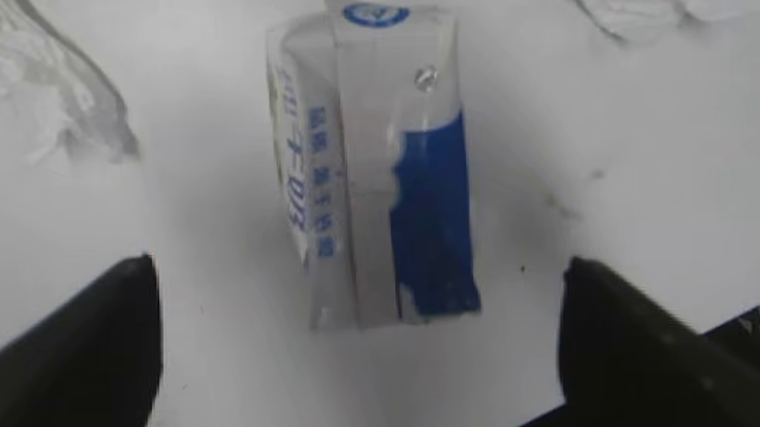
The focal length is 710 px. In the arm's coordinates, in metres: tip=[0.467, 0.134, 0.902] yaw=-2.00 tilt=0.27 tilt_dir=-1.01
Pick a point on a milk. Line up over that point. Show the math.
Milk: pixel (375, 178)
Going straight down, the gripper lands at: (336, 253)
Offset right in the picture ≈ 0.009 m
Offset up in the picture ≈ 0.016 m
Picture right, in the arm's axes = (cos(yaw), sin(yaw)) = (cos(-2.00), sin(-2.00)) = (-0.416, -0.909)
Picture up, in the arm's axes = (-sin(yaw), cos(yaw)) = (0.909, -0.416)
Move = offset right × picture right + offset up × picture up = 0.009 × (-0.416, -0.909) + 0.016 × (0.909, -0.416) = (0.011, -0.015) m
Target = tip + move = (0.467, 0.134) + (0.011, -0.015) = (0.478, 0.119) m
Distance to move = √(0.011² + (-0.015)²) = 0.019 m
Already lined up (within 0.02 m)? 0.019 < 0.02, so yes
